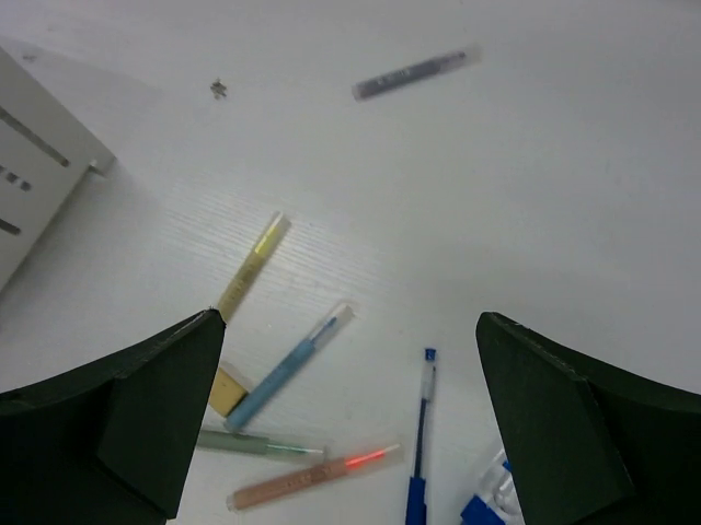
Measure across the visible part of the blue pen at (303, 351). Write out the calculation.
Actual span: about 11.9 cm
Opposite edges: (227, 429), (349, 306)
Apparent span = sqrt((349 - 227)^2 + (429 - 306)^2) = 173 px
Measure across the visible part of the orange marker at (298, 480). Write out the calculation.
Actual span: about 12.0 cm
Opposite edges: (227, 504), (400, 448)
Apparent span = sqrt((400 - 227)^2 + (504 - 448)^2) = 182 px
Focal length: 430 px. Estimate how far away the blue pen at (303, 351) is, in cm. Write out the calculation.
Depth = focal length * actual span / apparent span = 430 * 11.9 / 173 = 29.6 cm
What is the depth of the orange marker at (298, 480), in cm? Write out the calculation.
Depth = focal length * actual span / apparent span = 430 * 12.0 / 182 = 28.4 cm
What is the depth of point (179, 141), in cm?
37.4
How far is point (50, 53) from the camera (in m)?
0.41
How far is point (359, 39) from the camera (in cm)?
39.6
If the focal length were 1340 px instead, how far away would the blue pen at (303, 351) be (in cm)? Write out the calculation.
Depth = focal length * actual span / apparent span = 1340 * 11.9 / 173 = 92.2 cm
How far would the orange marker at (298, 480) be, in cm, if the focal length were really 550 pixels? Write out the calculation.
Depth = focal length * actual span / apparent span = 550 * 12.0 / 182 = 36.3 cm
